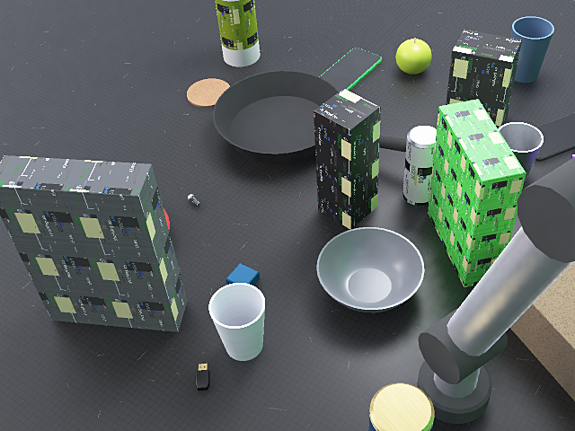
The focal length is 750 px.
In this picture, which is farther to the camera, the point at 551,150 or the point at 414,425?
the point at 551,150

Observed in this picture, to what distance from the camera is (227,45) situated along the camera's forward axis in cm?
150.5

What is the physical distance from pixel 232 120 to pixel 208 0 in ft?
1.48

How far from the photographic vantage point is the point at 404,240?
1124mm

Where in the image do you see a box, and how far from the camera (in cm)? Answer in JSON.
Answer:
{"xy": [484, 72], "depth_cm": 125.4}

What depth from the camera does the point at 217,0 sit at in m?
1.44

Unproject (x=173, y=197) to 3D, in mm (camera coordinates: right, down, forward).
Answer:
(-194, -31, 1285)

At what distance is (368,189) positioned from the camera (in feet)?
3.89

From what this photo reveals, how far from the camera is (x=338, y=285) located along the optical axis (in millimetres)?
1121

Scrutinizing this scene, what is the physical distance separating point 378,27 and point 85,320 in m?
0.89

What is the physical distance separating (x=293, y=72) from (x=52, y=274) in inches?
24.95

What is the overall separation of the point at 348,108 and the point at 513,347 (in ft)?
1.34

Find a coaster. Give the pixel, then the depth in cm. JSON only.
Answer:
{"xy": [206, 92], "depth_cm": 147.7}

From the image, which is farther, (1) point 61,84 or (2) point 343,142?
(1) point 61,84

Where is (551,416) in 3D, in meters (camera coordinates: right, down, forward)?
(0.339, 0.258, 0.965)

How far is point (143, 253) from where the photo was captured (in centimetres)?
96.7

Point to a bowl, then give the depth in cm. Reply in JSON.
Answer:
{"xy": [370, 269], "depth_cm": 114.4}

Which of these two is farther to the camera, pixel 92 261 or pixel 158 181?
pixel 158 181

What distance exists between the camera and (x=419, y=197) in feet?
3.99

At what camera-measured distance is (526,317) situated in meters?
1.01

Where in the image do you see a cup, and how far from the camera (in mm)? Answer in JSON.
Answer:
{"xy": [239, 312], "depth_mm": 1058}
